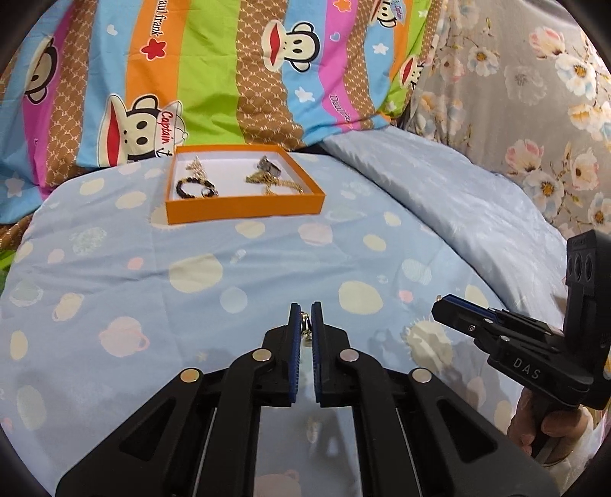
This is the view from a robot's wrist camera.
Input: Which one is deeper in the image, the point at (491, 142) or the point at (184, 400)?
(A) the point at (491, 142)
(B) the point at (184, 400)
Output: (A) the point at (491, 142)
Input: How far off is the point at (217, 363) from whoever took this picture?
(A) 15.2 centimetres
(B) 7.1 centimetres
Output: (A) 15.2 centimetres
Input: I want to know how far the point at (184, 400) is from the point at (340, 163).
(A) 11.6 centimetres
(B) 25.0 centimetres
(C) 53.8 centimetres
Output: (C) 53.8 centimetres
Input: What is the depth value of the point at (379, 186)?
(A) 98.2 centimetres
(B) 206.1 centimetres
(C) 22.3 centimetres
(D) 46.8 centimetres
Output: (D) 46.8 centimetres
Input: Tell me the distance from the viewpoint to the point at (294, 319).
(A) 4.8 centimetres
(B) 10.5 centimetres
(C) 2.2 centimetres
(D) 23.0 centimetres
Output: (B) 10.5 centimetres
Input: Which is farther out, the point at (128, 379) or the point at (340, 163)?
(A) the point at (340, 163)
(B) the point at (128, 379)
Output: (A) the point at (340, 163)
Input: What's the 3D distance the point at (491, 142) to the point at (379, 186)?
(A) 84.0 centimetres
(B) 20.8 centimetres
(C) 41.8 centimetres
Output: (A) 84.0 centimetres
